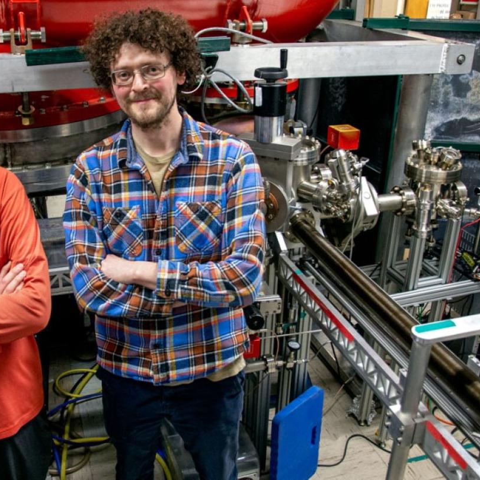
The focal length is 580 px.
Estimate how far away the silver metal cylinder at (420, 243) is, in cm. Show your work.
Opposite edges: (427, 185), (412, 289)
Actual size ≈ 37.9 cm
Size in the image = sqrt((427 - 412)^2 + (289 - 185)^2) = 105 px
Depth = focal length * actual size / size in the image = 580 * 37.9 / 105 = 209.4 cm
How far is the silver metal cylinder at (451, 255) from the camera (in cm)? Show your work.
Opposite edges: (455, 219), (442, 284)
Actual size ≈ 24.8 cm
Size in the image = sqrt((455 - 442)^2 + (284 - 219)^2) = 66 px
Depth = focal length * actual size / size in the image = 580 * 24.8 / 66 = 217.9 cm
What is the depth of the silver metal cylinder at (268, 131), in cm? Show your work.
Opposite edges: (253, 129), (282, 129)
Actual size ≈ 8.7 cm
Size in the image = 282 - 253 = 29 px
Depth = focal length * actual size / size in the image = 580 * 8.7 / 29 = 174.0 cm
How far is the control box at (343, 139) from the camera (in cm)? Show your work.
Opposite edges: (326, 137), (360, 137)
Actual size ≈ 11.2 cm
Size in the image = 360 - 326 = 34 px
Depth = focal length * actual size / size in the image = 580 * 11.2 / 34 = 191.1 cm
